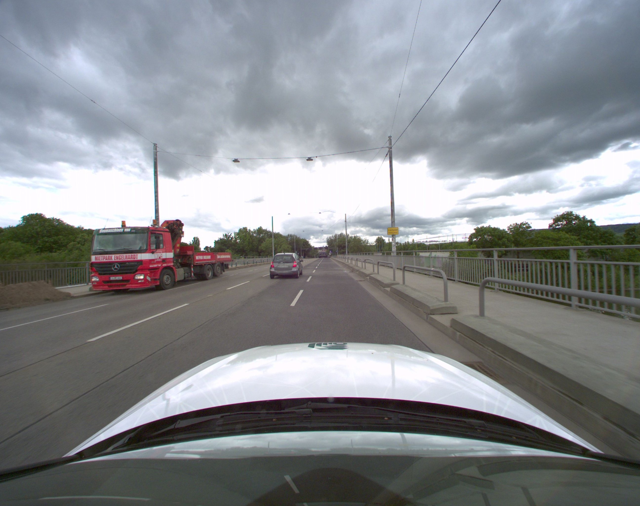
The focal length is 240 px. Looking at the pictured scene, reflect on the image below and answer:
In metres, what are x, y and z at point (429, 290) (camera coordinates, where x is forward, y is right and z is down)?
(8.03, 3.51, 1.28)

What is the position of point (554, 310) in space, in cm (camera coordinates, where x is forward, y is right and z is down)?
(497, 478, 120)

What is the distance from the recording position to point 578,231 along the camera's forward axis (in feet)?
226

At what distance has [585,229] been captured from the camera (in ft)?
226

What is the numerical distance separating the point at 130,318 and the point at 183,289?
5332 mm

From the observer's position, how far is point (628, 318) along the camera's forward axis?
4.28 meters

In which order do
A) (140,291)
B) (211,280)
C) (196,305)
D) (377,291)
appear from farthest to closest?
(211,280)
(140,291)
(377,291)
(196,305)

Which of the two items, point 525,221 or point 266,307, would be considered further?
point 525,221

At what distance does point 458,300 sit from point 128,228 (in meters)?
12.8

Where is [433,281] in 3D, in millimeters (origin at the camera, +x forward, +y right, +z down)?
(10048, 4559, 1228)

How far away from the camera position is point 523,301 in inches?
231

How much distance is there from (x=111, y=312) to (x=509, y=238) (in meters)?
80.8

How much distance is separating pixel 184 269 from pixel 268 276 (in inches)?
189

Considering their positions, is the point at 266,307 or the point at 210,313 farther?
the point at 266,307

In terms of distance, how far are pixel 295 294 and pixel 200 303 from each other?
3053 mm

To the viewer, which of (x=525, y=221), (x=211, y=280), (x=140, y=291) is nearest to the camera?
(x=140, y=291)

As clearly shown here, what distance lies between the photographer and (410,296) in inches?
256

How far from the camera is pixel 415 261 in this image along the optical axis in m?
14.0

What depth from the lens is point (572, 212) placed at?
235 ft

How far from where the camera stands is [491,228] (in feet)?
214

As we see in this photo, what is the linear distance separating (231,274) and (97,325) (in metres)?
13.6

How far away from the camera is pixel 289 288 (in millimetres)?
10189

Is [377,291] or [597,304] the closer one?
[597,304]
